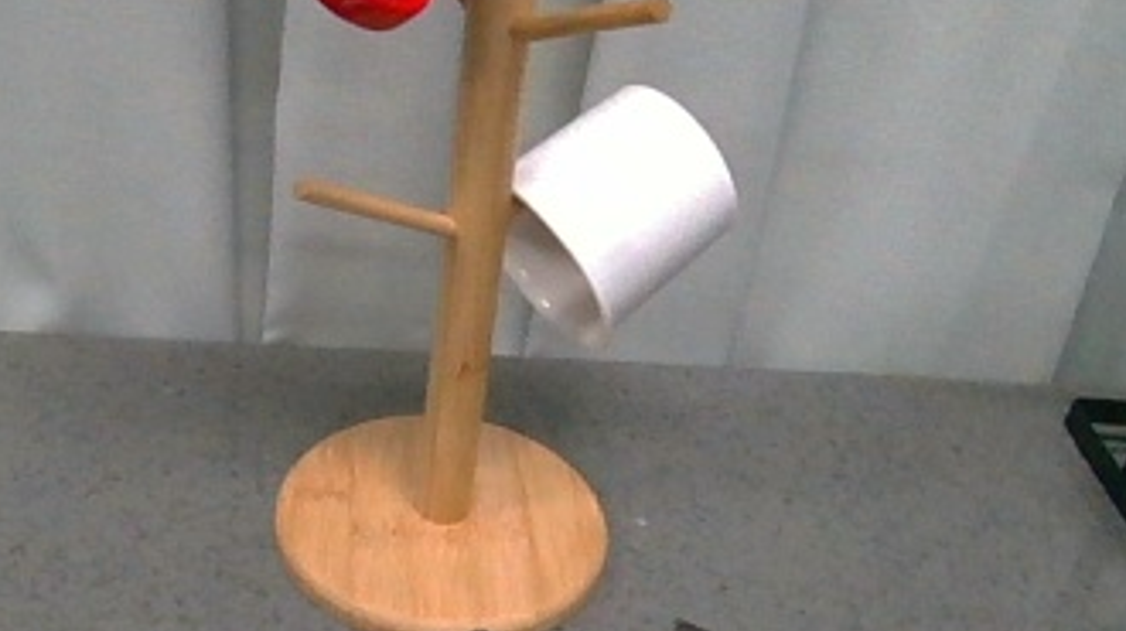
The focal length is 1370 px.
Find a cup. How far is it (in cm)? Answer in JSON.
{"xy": [622, 192], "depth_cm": 45.8}
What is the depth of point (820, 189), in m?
0.624
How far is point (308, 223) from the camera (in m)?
0.623
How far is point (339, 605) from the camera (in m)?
0.498
